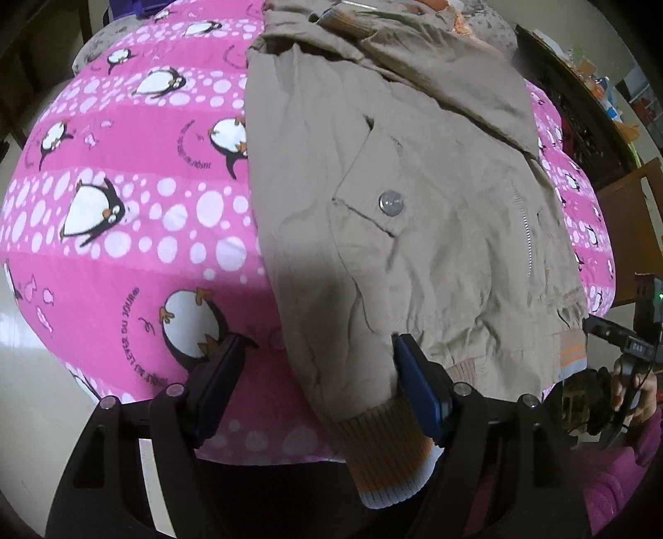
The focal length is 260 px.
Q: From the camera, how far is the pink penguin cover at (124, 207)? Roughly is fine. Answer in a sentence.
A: Relative to the camera, the pink penguin cover at (124, 207) sits at a depth of 13 cm.
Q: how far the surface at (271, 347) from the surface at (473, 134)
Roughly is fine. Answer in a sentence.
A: The distance from the surface at (271, 347) to the surface at (473, 134) is 31 cm.
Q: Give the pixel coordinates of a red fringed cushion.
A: This photo doesn't show any red fringed cushion.
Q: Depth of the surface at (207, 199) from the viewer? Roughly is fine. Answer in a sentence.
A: Seen from the camera, the surface at (207, 199) lies at a depth of 15 cm.
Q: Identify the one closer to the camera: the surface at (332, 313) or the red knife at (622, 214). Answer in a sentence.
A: I can't spot any red knife.
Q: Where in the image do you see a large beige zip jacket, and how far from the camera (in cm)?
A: (414, 199), 17 cm
